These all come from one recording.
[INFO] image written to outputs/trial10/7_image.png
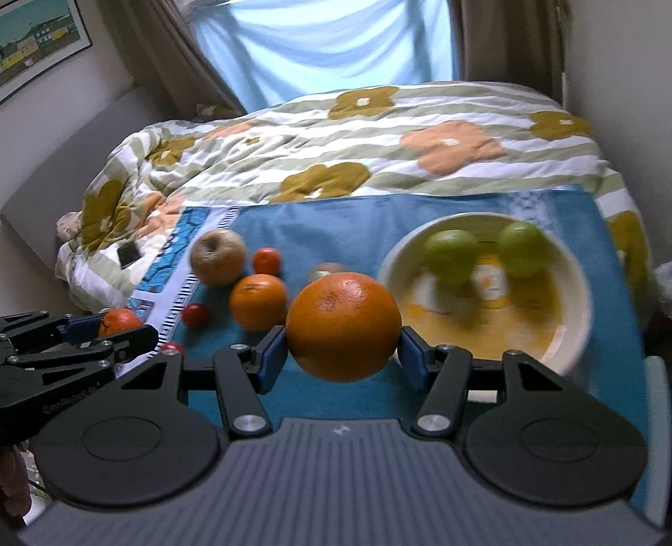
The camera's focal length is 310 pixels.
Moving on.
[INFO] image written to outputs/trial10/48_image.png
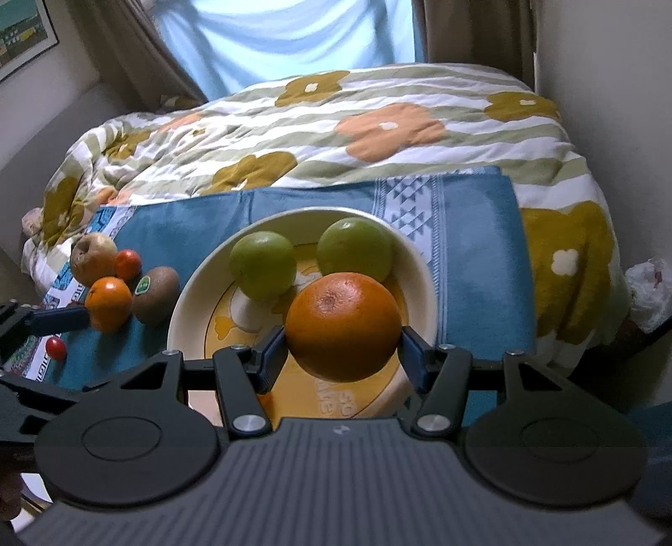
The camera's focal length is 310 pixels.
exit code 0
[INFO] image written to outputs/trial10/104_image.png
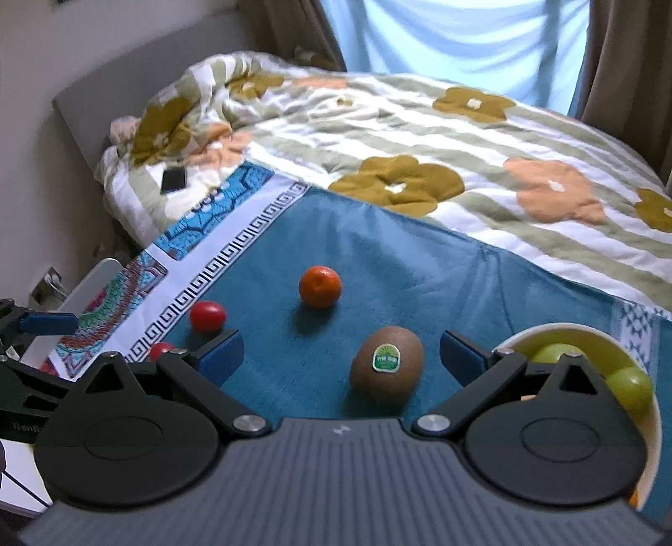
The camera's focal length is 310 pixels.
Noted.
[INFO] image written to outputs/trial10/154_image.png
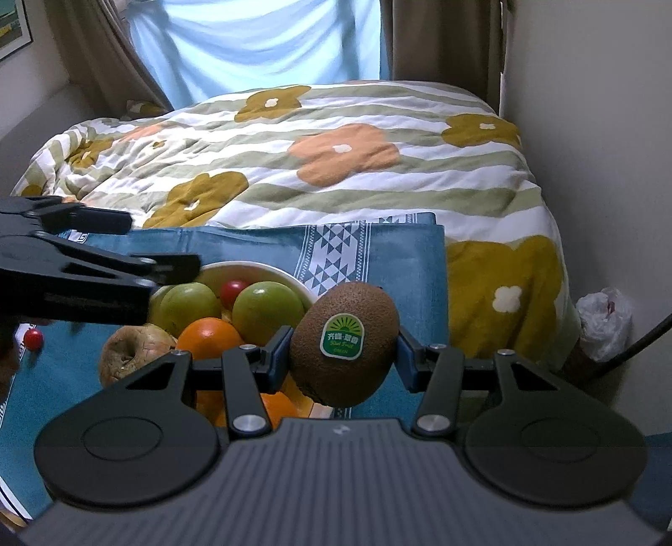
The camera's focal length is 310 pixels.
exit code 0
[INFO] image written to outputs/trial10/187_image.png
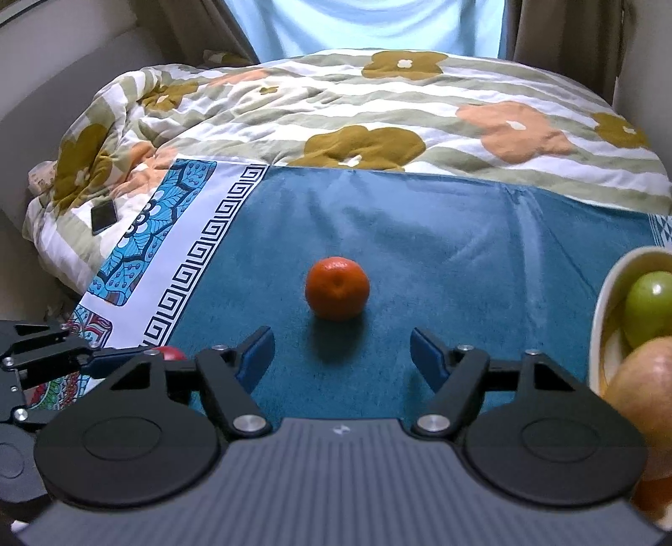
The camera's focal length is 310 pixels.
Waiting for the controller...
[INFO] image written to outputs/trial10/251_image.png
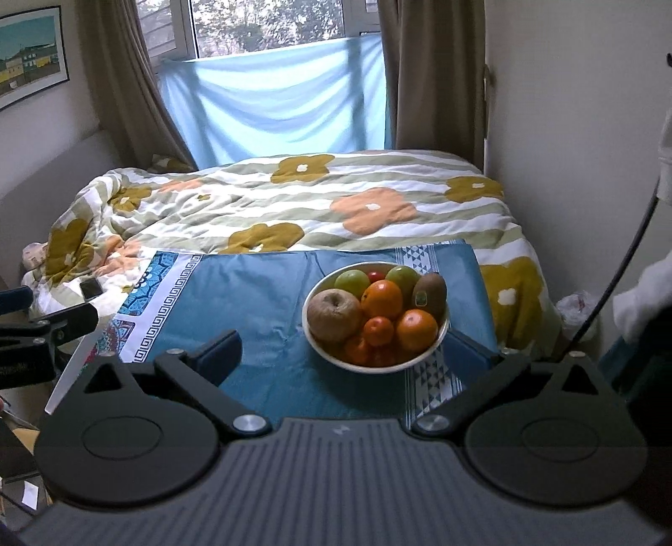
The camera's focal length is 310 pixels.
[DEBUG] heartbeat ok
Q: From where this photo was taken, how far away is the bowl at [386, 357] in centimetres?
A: 35.8 cm.
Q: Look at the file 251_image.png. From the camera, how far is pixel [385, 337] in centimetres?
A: 36.2 cm.
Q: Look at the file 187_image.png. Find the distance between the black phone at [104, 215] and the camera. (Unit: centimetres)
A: 63.7 cm.
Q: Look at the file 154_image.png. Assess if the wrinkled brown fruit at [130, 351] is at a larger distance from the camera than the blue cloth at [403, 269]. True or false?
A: False.
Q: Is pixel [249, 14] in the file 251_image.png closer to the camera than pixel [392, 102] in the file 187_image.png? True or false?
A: False.
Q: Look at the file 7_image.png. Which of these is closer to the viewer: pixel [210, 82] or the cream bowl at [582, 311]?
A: The cream bowl at [582, 311].
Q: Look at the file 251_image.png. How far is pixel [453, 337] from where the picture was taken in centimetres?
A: 11.8 cm.
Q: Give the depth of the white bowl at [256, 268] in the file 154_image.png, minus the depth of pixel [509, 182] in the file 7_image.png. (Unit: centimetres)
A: -38.9 cm.
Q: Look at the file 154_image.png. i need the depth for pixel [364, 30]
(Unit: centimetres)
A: 115.5 cm.
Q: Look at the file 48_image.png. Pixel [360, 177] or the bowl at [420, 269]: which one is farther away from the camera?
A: Pixel [360, 177].
